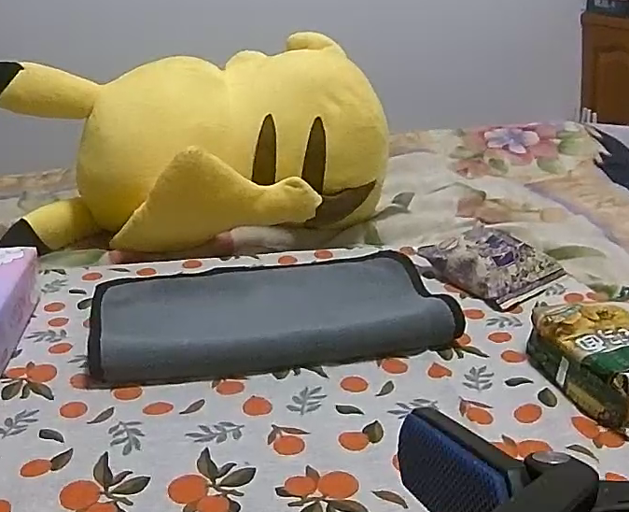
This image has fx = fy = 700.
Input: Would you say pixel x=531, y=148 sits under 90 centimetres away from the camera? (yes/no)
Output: No.
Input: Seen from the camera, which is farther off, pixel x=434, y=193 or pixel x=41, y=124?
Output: pixel x=41, y=124
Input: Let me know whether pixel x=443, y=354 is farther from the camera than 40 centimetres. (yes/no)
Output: Yes.
